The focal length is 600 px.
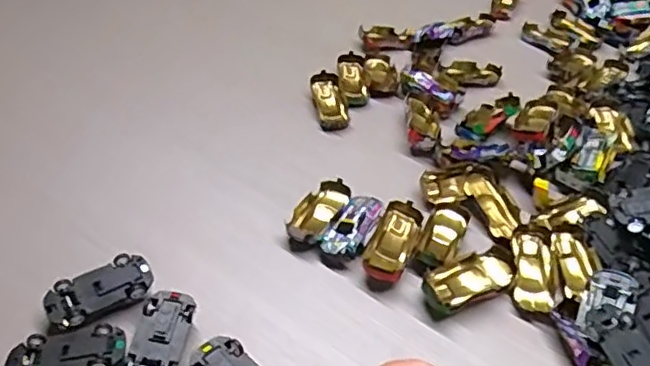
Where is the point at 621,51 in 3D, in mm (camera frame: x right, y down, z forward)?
(320, -142, 652)

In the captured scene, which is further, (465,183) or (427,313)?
(465,183)

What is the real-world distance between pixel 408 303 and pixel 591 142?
22.1 cm

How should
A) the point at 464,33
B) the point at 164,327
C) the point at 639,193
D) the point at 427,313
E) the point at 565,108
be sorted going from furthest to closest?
the point at 464,33, the point at 565,108, the point at 639,193, the point at 427,313, the point at 164,327

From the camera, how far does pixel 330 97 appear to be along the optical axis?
22.31 inches

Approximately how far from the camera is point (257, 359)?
1.153 ft

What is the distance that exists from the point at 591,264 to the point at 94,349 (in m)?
0.332

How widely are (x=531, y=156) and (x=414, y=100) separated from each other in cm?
11.7

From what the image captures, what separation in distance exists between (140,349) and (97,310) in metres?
0.045

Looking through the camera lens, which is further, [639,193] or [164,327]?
[639,193]

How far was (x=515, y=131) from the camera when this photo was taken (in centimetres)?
51.9

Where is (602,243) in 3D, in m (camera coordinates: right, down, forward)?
(0.197, 0.043, 0.428)

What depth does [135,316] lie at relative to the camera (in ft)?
1.224

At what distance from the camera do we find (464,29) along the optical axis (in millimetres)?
660

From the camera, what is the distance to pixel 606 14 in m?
0.680

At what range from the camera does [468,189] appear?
1.535ft

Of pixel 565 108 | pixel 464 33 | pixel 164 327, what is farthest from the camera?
pixel 464 33

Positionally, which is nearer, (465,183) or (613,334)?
(613,334)

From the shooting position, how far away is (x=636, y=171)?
18.64 inches

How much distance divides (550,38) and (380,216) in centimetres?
35.4

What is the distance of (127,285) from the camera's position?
0.386 metres

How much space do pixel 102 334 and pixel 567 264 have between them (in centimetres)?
31.5

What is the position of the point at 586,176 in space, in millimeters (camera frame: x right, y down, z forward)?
(209, -5, 483)
